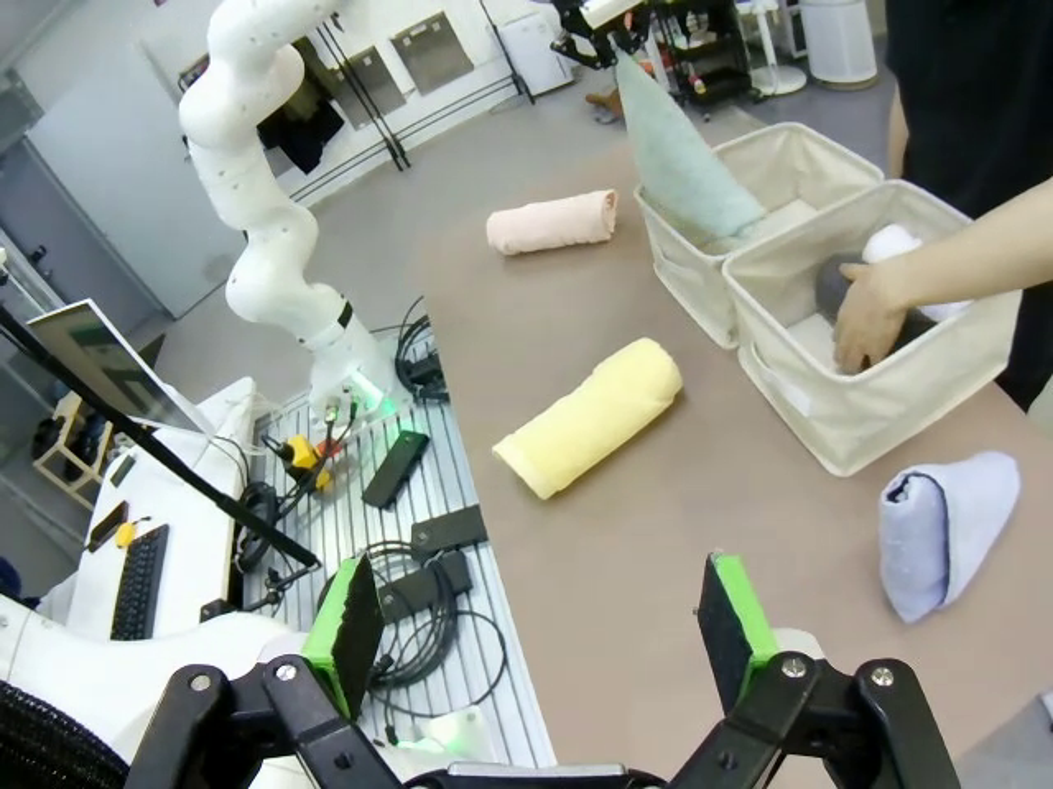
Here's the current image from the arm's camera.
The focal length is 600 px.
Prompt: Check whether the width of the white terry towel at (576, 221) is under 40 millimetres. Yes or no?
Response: no

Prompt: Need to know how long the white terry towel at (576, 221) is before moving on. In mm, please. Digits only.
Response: 224

